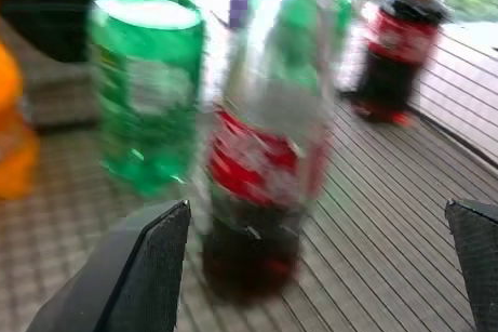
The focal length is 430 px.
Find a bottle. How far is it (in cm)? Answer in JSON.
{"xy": [146, 20], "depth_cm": 20.8}
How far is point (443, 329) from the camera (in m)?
0.23
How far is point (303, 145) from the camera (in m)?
0.17
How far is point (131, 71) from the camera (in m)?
0.22
